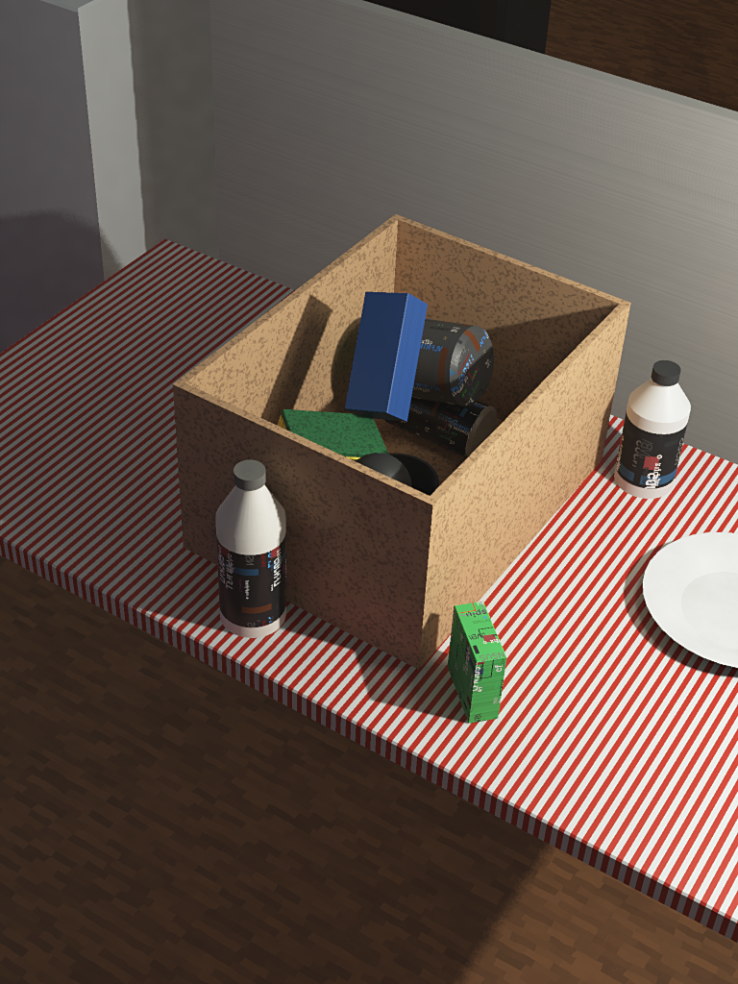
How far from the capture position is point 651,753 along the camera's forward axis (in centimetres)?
140.3

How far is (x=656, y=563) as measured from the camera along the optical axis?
157.0 centimetres

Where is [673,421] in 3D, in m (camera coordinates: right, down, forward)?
(0.330, -0.077, 1.607)

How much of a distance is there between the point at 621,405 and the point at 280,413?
1.752ft

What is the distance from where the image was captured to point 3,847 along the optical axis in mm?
2343

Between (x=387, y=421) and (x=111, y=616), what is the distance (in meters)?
1.151

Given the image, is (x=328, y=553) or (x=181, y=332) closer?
(x=328, y=553)

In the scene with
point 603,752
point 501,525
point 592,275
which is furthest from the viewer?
point 592,275

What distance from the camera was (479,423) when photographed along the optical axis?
65.83 inches

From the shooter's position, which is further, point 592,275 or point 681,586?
point 592,275

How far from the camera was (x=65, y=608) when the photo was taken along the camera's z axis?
2736 mm

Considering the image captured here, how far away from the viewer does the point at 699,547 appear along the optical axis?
1596mm

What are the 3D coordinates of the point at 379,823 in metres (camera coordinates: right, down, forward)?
(0.016, 0.537, 2.403)

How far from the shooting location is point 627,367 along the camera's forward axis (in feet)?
6.268

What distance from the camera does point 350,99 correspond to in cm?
191.5

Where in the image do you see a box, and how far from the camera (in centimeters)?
[476,662], 136.5 centimeters

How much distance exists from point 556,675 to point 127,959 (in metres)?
1.046

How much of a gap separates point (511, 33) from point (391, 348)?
278.7 centimetres
